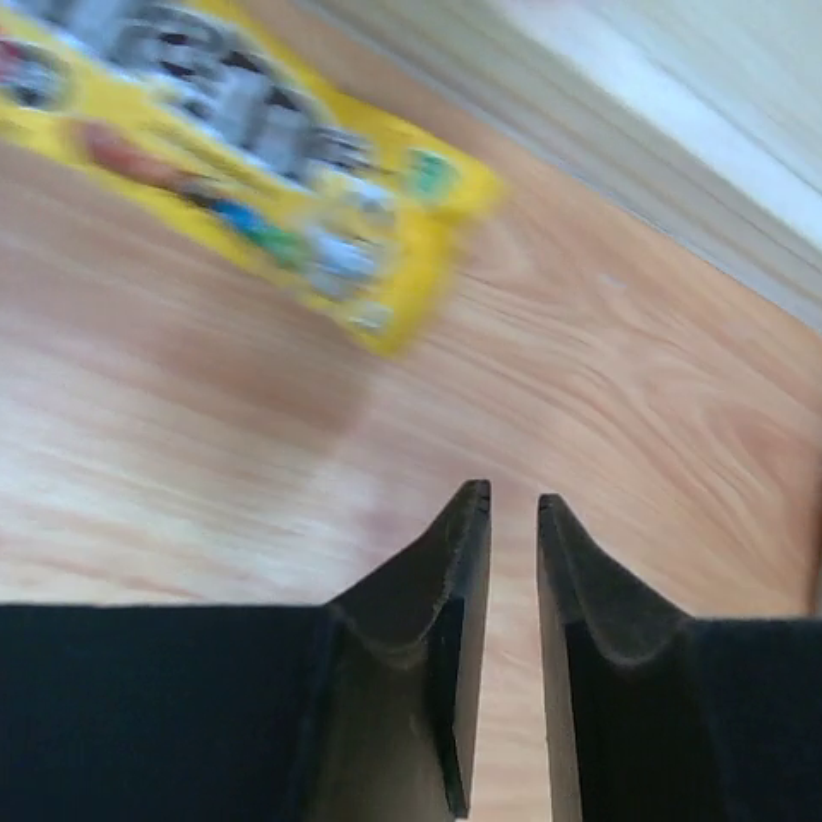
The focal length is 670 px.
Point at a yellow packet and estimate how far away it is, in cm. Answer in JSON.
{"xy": [173, 101], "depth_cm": 14.4}
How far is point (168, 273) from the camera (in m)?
0.17
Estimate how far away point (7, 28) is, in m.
0.13
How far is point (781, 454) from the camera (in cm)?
29.6
